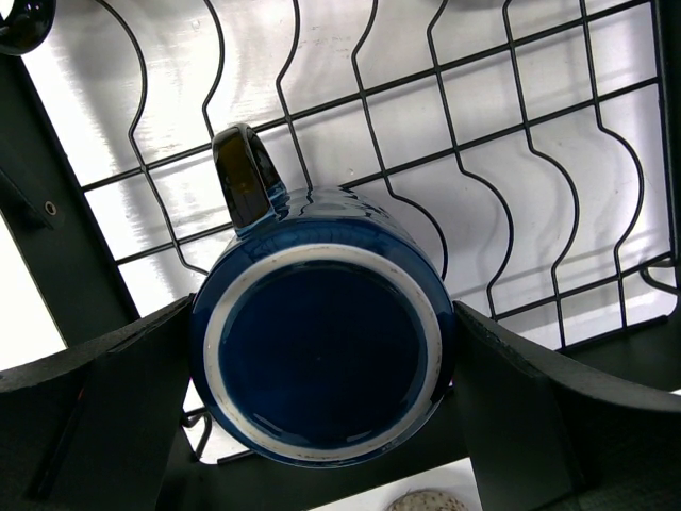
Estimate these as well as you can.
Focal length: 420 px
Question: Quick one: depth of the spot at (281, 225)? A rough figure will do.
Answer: About 12 cm.

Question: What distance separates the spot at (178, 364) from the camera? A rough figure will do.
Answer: About 13 cm.

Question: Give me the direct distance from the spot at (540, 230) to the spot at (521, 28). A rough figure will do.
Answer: About 10 cm.

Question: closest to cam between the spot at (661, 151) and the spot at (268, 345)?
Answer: The spot at (268, 345).

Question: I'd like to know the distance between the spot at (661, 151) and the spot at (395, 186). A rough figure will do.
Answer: About 15 cm.

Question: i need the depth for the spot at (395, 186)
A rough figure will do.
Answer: About 22 cm.

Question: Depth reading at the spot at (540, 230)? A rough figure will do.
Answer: About 23 cm.

